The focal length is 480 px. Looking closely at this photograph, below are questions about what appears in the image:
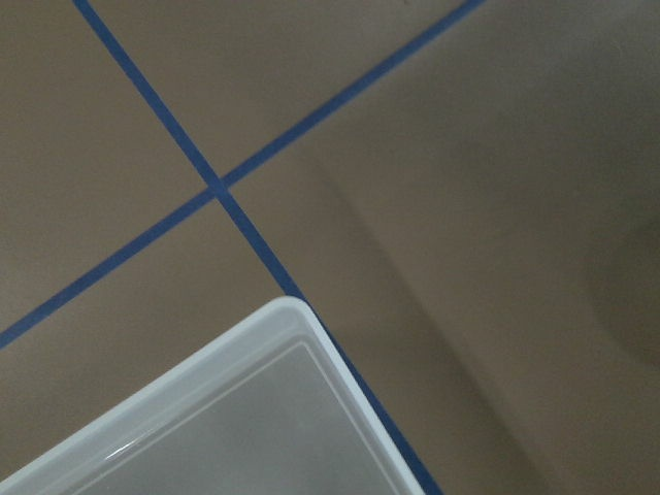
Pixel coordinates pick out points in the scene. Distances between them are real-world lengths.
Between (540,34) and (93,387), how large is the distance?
41.8 centimetres

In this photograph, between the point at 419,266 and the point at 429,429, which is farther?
the point at 419,266

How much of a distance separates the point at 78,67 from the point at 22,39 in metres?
0.056

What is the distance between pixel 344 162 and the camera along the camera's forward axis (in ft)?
1.162

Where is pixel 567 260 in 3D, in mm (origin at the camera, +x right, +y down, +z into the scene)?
(165, 7, 334)

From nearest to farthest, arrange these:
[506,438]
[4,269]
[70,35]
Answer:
[506,438] → [4,269] → [70,35]

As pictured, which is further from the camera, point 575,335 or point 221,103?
point 221,103

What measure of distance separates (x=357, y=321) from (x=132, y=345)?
156 millimetres

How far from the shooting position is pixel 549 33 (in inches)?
14.56

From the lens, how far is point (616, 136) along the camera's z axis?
0.352m

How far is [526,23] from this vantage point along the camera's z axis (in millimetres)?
372

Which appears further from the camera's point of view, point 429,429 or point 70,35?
point 70,35

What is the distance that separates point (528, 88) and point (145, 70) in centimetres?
29.4

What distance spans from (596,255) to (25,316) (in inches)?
15.87

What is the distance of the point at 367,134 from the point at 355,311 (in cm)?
13.2

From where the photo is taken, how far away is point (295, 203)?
349 millimetres

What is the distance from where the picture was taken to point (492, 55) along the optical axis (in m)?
0.368

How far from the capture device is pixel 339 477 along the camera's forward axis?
0.309 metres

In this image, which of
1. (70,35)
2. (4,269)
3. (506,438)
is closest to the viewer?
(506,438)

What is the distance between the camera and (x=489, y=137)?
1.163ft

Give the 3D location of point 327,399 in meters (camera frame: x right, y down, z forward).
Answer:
(-0.002, 0.099, 0.320)

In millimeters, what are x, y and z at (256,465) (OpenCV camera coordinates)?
(-48, 140, 312)

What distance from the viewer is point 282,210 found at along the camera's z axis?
0.348 meters
